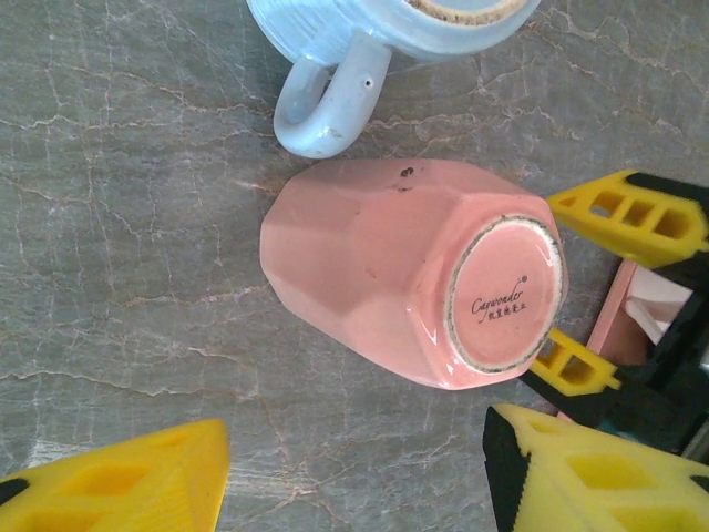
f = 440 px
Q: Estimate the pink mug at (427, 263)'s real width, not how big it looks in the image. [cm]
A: I'd put it at 7 cm.
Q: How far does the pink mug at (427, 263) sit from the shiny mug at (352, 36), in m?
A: Best guess: 0.08 m.
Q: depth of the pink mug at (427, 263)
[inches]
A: Approximately 5 in.
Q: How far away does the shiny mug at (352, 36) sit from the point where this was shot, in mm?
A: It's roughly 135 mm from the lens.
